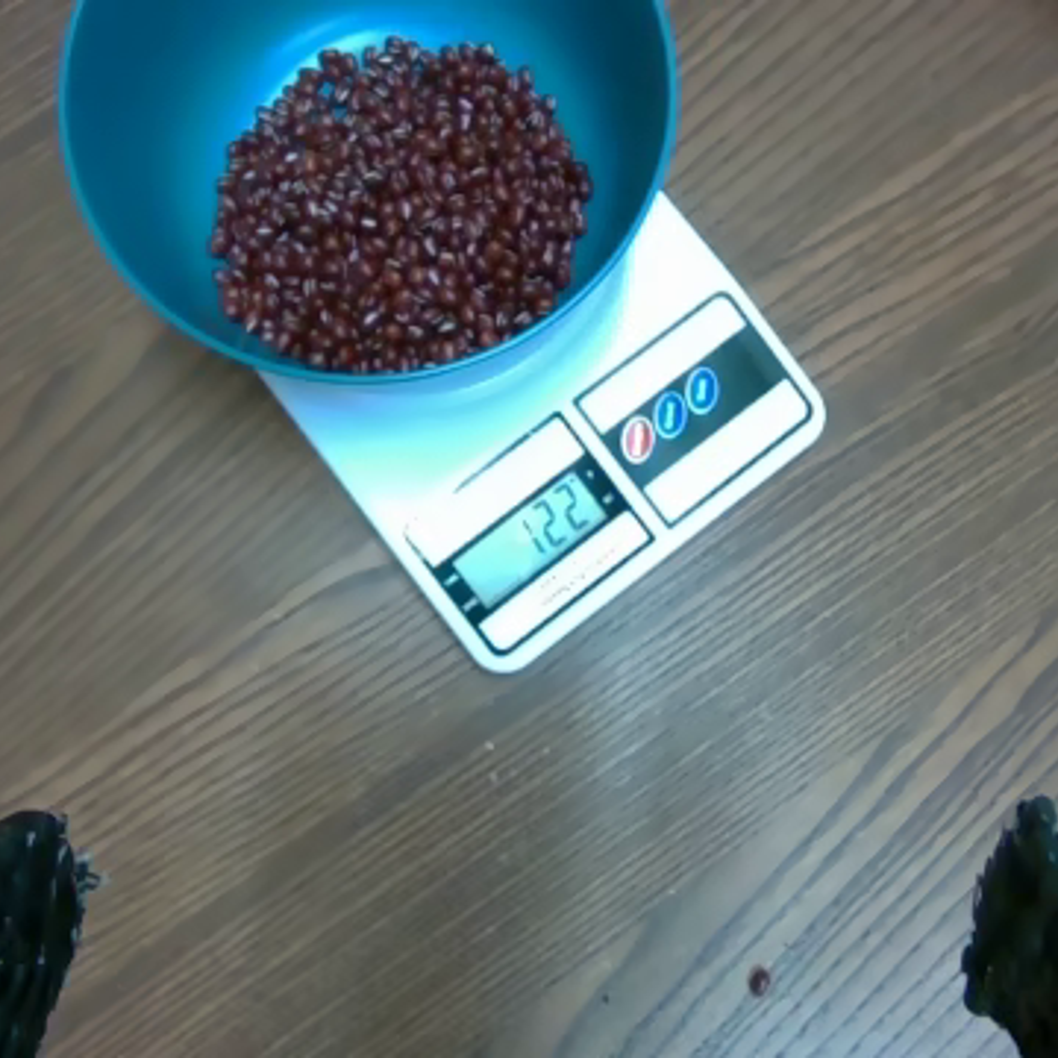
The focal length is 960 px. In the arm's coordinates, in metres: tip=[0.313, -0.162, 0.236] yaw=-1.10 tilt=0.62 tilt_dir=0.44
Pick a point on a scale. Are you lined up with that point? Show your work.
Scale: at (733, 398)
Where the gripper would land if it went straight down: (527, 738)
Offset right in the picture ≈ 0.071 m
Offset up in the picture ≈ 0.119 m
Picture right, in the arm's axes = (cos(yaw), sin(yaw)) = (cos(-1.10), sin(-1.10)) = (0.454, -0.891)
Picture up, in the arm's axes = (-sin(yaw), cos(yaw)) = (0.891, 0.454)
Move = offset right × picture right + offset up × picture up = 0.071 × (0.454, -0.891) + 0.119 × (0.891, 0.454) = (0.138, -0.009) m
New position = tip + move = (0.313, -0.162) + (0.138, -0.009) = (0.451, -0.171) m
Distance to move = √(0.138² + (-0.009)²) = 0.138 m
Lined up (within 0.02 m)? 0.138 ≥ 0.02, so no
